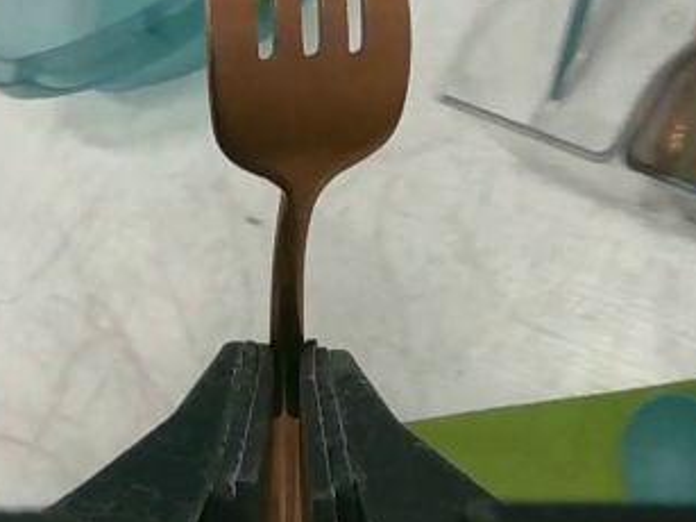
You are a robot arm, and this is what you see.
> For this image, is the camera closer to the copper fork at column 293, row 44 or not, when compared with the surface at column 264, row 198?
Yes
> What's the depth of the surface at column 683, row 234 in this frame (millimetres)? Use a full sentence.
The camera is separated from the surface at column 683, row 234 by 349mm.
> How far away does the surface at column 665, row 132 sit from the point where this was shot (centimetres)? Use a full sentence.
The surface at column 665, row 132 appears at a camera distance of 30.9cm.
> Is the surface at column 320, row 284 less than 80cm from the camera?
Yes
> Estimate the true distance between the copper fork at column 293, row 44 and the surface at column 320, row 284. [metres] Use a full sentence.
The straight-line distance between the copper fork at column 293, row 44 and the surface at column 320, row 284 is 0.312m.
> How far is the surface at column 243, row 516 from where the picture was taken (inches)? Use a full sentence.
The estimated depth of the surface at column 243, row 516 from the camera is 3.1in.
